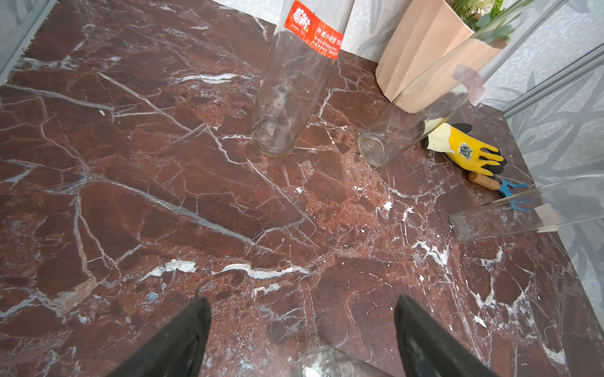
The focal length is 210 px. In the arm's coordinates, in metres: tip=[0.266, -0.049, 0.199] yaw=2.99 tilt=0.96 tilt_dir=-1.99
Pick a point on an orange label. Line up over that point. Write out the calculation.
Orange label: pixel (324, 40)
Where the gripper would land: (245, 298)
Offset right in the image ~ 0.022 m
Offset up in the image ~ 0.193 m
Image right, in the arm's axes = (cos(yaw), sin(yaw)) = (cos(2.99), sin(2.99)) = (-0.989, 0.151)
Image up, in the arm's axes = (-sin(yaw), cos(yaw)) = (-0.151, -0.989)
Move = offset right * image right + offset up * image up = 0.022 * (-0.989, 0.151) + 0.193 * (-0.151, -0.989) = (-0.051, -0.188) m
Target = tip + move = (0.266, -0.049) + (-0.051, -0.188) = (0.215, -0.237) m
Length of the move = sqrt((-0.051)**2 + (-0.188)**2) = 0.195 m
Already lined up (within 0.02 m)? 0.195 >= 0.02, so no
